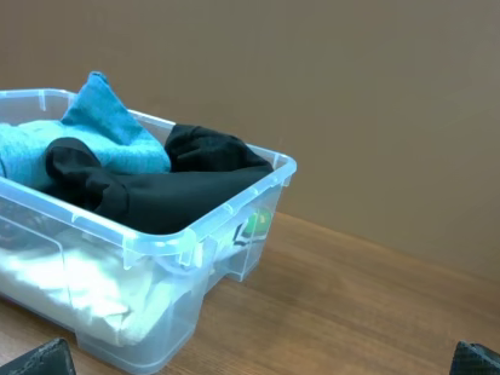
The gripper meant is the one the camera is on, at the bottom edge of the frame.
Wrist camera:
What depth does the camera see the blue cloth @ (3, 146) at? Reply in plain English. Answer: Its depth is about 32.5 cm.
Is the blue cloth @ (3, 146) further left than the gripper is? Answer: Yes
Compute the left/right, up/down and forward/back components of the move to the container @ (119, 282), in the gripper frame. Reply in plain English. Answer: It's 11.8 cm left, 9.9 cm down and 17.8 cm forward in the gripper's frame.
